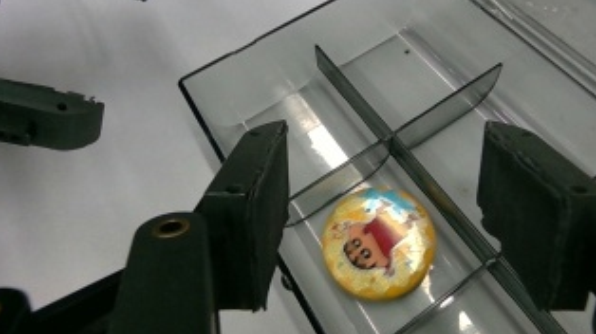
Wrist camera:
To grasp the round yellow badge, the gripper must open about 43 mm.
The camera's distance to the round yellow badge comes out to 161 mm.
